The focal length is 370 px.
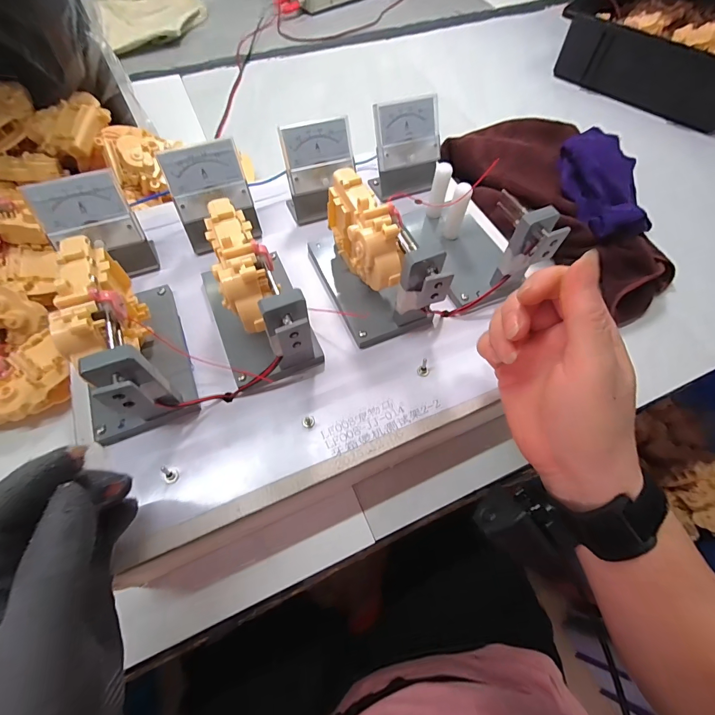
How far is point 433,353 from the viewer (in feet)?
0.980

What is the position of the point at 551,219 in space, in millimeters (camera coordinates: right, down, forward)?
(142, -101, 268)

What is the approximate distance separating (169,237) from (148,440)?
202mm

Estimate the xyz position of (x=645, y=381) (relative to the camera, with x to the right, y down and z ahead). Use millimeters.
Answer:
(298, 25, 380)

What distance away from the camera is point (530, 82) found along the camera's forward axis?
657 mm

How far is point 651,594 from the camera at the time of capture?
215 mm

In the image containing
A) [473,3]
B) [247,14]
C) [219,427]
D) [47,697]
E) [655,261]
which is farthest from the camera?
[473,3]

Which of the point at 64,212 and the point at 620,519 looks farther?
the point at 64,212

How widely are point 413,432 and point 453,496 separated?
9.2 cm

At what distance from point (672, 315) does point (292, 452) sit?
0.440m

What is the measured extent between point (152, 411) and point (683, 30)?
0.957 metres

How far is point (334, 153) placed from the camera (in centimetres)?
33.9

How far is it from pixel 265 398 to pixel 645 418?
3.087 ft

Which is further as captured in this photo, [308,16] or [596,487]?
[308,16]

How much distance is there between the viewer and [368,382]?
28.4cm

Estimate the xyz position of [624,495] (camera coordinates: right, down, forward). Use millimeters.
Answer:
(149, 77, 205)

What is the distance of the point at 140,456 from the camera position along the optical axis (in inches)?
9.91

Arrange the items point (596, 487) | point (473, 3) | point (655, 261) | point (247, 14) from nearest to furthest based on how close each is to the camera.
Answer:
point (596, 487), point (655, 261), point (247, 14), point (473, 3)

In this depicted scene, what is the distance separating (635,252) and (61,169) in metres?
0.657

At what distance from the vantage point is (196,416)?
0.871ft

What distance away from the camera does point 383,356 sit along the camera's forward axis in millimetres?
296

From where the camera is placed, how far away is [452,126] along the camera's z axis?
1.933 feet

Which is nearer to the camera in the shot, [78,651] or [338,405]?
[78,651]
